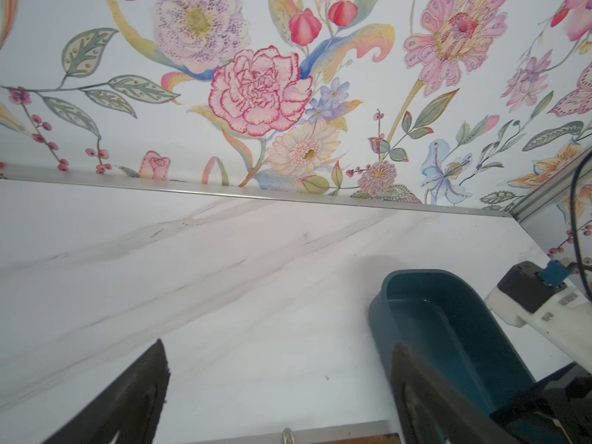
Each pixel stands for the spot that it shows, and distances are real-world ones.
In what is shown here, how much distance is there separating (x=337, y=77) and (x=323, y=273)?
0.956ft

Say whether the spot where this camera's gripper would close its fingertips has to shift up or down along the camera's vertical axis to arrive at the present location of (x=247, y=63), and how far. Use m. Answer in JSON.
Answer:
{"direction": "up", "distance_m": 0.262}

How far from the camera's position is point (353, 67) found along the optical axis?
1.272ft

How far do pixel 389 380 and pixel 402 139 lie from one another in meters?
0.396

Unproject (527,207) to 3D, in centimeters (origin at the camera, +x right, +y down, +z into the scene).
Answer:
(61.8, -3.7, 71.0)

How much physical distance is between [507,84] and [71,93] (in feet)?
2.311

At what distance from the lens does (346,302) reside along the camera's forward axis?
38.3cm

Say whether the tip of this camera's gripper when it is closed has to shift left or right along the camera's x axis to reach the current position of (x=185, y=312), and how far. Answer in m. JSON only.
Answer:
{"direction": "left", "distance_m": 0.132}

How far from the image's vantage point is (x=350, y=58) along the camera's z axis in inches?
14.85

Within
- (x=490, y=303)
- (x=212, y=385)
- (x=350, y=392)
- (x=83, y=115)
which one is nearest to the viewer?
(x=490, y=303)

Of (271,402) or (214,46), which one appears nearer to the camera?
(271,402)

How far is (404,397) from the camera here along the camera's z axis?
90 mm

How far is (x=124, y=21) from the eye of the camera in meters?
0.283

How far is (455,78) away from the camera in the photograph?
43.8 cm

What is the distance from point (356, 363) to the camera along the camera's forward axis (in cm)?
33.2

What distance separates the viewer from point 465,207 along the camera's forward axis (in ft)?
2.276

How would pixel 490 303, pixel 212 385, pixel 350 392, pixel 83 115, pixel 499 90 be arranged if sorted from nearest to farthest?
1. pixel 490 303
2. pixel 212 385
3. pixel 350 392
4. pixel 83 115
5. pixel 499 90

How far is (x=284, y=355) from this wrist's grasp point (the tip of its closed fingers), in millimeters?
240

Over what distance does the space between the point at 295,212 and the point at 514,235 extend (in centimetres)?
55.1

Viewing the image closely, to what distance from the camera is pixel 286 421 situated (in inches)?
10.70

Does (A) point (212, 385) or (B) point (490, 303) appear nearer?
(B) point (490, 303)

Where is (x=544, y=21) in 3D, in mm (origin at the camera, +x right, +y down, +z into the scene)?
(375, -284, 395)

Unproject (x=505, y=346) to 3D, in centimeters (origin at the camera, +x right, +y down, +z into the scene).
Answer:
(26.6, 14.8, 34.1)

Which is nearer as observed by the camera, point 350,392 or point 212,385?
point 212,385

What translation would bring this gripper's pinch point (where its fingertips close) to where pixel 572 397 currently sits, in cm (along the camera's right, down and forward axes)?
(20.7, 7.1, 10.4)

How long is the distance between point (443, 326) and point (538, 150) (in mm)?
479

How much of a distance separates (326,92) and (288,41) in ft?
0.312
